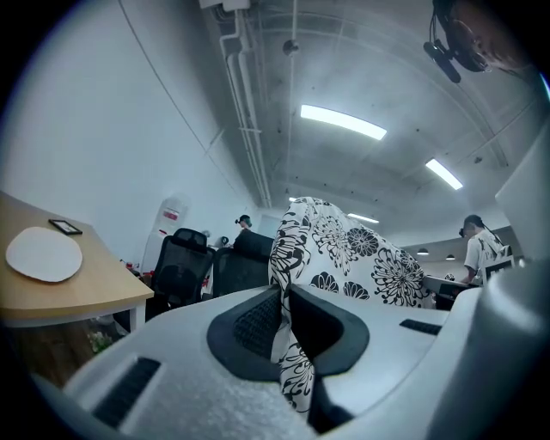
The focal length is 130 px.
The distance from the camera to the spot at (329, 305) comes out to 6.6 cm.
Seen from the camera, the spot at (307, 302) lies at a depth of 7.6 cm.
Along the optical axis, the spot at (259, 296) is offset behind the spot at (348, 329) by 3.9 cm.
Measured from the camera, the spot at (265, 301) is 7.9 cm away.
